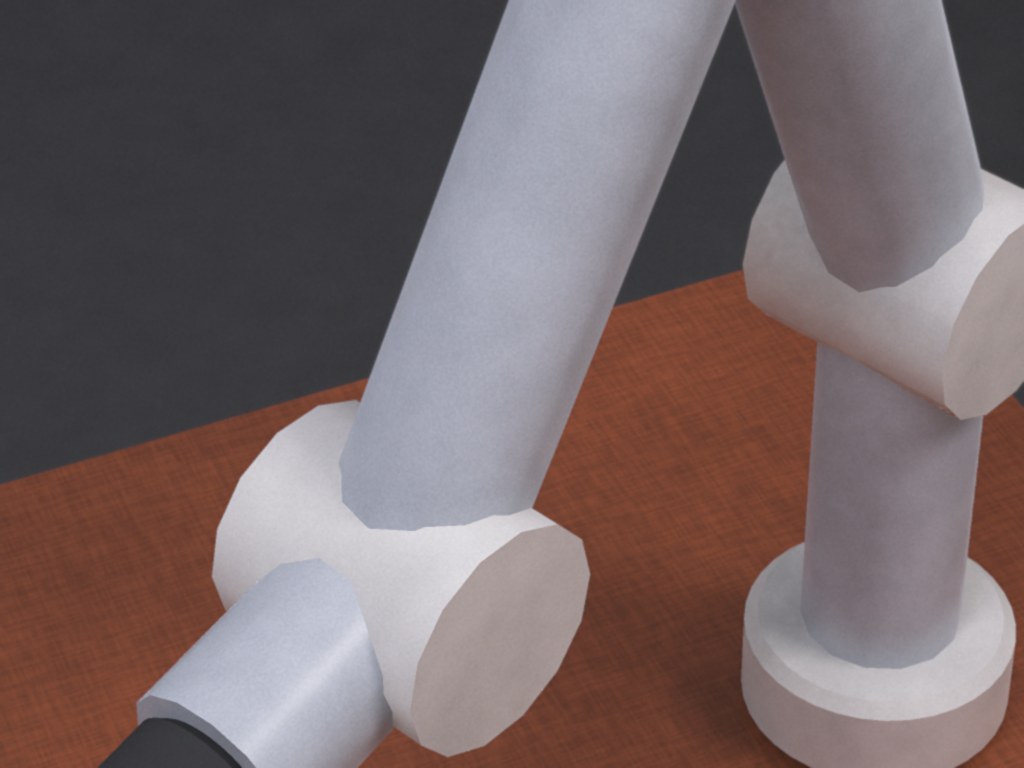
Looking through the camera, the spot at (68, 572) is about 99.0 cm away.
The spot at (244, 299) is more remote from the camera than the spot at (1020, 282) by 179.2 cm.
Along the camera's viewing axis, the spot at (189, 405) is 249.5 cm out.
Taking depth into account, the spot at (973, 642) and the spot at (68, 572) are 29.7 cm apart.
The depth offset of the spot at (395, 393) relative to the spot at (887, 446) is -14.0 cm.
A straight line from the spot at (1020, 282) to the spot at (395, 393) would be 19.6 cm long.
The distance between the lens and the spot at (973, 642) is 91.0 cm.
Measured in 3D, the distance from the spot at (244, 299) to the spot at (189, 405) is 14.4 cm.
